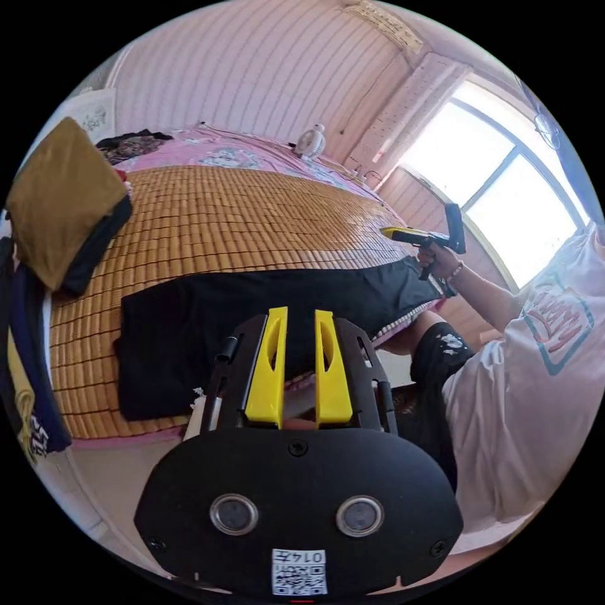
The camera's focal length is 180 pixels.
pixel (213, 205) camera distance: 43 centimetres
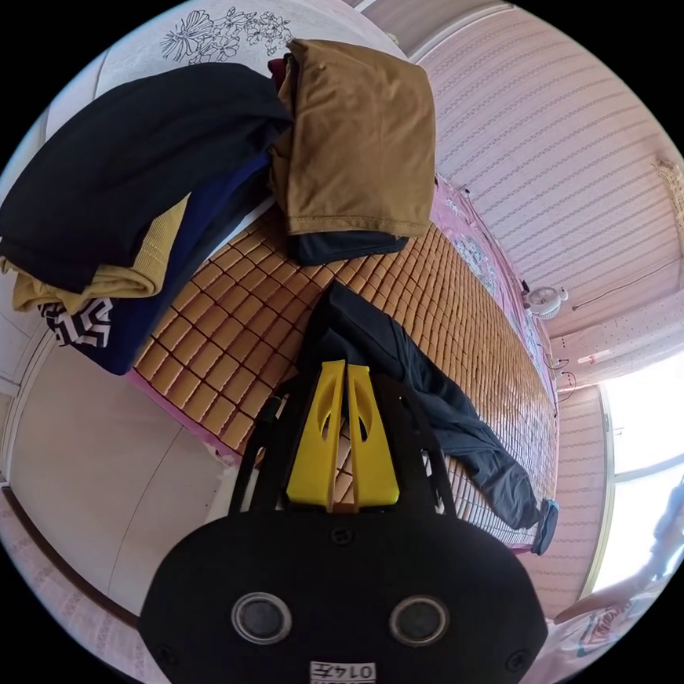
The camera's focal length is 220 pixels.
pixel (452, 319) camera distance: 54 centimetres
